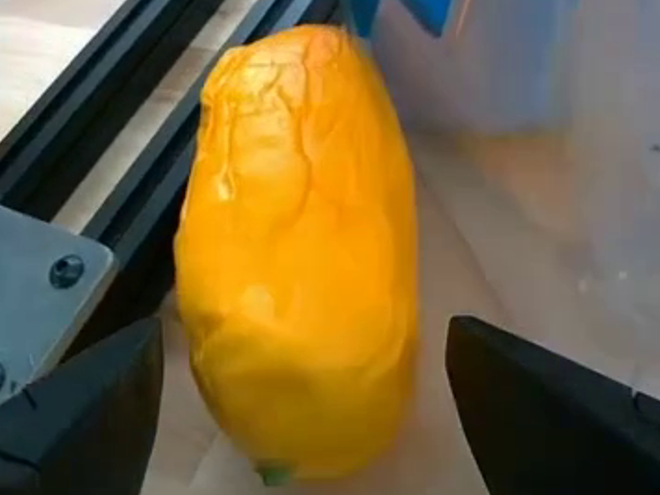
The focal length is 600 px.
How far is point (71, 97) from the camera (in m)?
0.196
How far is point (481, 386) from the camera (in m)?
0.092
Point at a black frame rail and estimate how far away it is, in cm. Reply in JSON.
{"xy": [28, 178], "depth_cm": 18.3}
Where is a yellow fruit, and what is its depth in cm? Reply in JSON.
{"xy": [295, 243], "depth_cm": 10.7}
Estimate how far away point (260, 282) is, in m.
0.104
